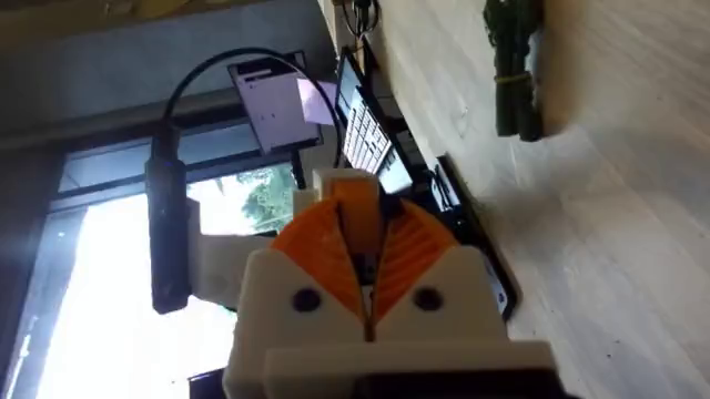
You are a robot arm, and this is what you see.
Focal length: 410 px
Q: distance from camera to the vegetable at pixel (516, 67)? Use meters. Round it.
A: Looks like 0.28 m.
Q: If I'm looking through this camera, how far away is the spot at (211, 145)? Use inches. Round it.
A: The camera is 170 in from the spot at (211, 145).
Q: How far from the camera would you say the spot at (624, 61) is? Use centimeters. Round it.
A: The spot at (624, 61) sits about 21 cm away.
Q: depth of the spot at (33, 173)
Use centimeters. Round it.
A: It's about 382 cm away.
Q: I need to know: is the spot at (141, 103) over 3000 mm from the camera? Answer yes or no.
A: Yes
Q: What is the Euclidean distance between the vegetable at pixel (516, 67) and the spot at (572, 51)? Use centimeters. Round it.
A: Around 4 cm, point to point.
